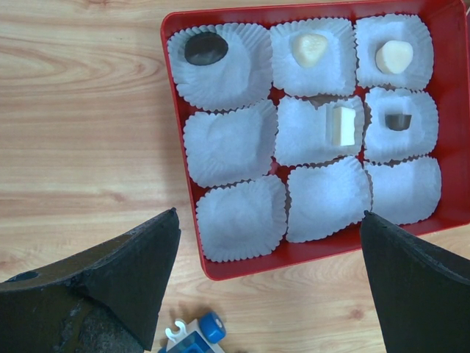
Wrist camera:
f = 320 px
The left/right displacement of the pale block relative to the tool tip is 7 centimeters to the right.
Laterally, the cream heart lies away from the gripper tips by 3 centimeters to the right.
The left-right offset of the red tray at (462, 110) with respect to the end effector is 17 centimeters to the right.
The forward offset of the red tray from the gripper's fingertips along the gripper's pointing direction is 15 centimeters.
